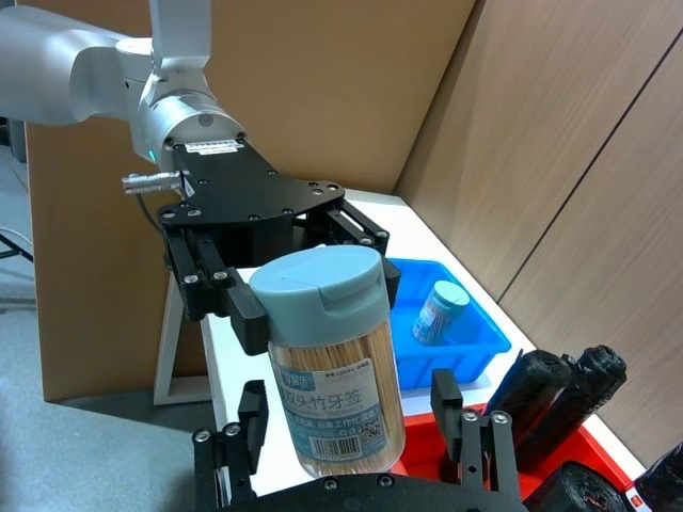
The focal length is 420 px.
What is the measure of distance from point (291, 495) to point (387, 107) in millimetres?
847

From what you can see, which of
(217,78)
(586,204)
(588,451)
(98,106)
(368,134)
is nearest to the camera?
(98,106)

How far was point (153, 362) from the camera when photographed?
100.4cm

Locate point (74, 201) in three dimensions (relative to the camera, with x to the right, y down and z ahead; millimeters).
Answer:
(-451, -95, 708)

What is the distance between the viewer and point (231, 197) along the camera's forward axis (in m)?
0.193

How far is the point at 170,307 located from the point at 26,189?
3.817 feet

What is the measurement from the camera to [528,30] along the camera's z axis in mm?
693

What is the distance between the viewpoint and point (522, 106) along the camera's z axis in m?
0.703

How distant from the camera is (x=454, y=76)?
2.765 ft

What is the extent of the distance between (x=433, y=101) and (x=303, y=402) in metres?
0.866

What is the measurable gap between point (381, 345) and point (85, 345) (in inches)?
37.76

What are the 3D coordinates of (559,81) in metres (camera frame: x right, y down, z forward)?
(0.340, -0.271, 0.644)

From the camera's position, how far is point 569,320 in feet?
2.014

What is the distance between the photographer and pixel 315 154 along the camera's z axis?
876 mm

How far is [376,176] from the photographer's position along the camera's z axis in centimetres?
96.3

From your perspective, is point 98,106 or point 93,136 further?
point 93,136

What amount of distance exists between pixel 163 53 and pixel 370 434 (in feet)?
0.747

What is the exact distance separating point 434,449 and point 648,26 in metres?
0.589

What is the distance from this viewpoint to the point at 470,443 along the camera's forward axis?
131 millimetres

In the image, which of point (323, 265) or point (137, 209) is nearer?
point (323, 265)

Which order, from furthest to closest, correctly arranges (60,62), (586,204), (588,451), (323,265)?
(586,204)
(588,451)
(60,62)
(323,265)

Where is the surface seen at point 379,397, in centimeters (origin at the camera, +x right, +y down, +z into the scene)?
(1.4, 5.0, 15.0)

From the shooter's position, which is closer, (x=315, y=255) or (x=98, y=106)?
(x=315, y=255)
